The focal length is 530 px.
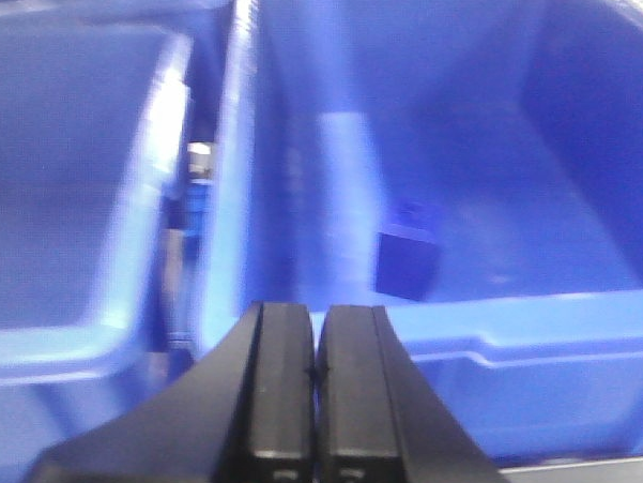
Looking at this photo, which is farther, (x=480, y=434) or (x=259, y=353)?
(x=480, y=434)

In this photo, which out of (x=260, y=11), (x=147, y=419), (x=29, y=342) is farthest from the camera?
(x=260, y=11)

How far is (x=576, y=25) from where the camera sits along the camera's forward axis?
1.709ft

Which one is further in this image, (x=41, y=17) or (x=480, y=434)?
(x=41, y=17)

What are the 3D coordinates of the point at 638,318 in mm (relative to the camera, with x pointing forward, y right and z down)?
(230, 133, 32)

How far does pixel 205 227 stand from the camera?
0.895 ft

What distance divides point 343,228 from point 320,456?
1.393ft

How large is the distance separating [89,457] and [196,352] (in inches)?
6.21

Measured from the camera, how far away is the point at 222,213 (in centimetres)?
27.2

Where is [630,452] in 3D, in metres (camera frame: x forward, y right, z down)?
(0.341, 0.191, 0.130)

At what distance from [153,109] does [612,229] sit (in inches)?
15.91

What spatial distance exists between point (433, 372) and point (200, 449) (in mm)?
189

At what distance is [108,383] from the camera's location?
23.2 cm

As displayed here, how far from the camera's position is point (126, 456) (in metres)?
0.063

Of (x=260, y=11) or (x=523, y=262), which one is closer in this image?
(x=523, y=262)

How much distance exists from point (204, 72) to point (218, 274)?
0.320 meters

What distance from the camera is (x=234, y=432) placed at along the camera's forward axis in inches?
2.93

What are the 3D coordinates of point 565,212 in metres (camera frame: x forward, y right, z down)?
(0.515, 0.233, -0.028)

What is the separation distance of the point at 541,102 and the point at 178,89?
41.5 centimetres

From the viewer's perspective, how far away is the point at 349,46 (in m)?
0.595

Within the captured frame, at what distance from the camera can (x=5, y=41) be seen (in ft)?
1.464

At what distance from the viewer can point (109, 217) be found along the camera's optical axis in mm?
514

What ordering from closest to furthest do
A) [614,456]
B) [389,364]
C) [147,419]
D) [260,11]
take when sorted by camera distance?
[147,419] → [389,364] → [614,456] → [260,11]
